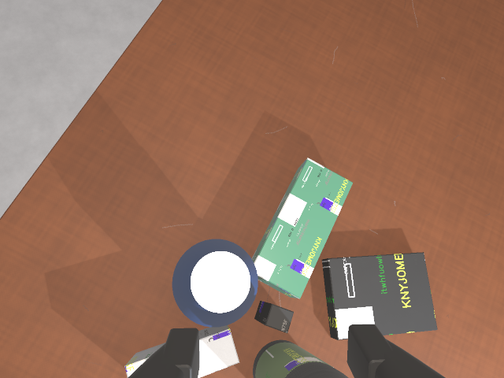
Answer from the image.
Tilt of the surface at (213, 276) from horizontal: 0 deg
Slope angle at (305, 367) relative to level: 89 deg
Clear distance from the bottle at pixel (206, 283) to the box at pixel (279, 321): 2.3cm
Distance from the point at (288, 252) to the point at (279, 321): 5.9cm
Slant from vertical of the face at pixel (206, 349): 90 deg
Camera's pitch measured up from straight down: 17 deg
